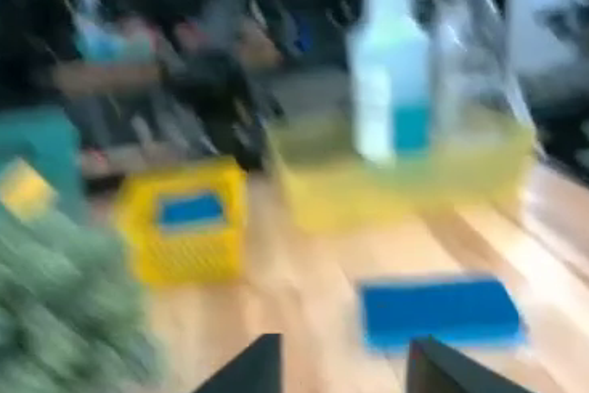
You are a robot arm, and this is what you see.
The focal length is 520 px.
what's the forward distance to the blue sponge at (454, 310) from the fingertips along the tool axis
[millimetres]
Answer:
235
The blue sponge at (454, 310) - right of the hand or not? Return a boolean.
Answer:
True
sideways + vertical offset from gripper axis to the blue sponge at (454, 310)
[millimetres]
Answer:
95 to the right; 96 down
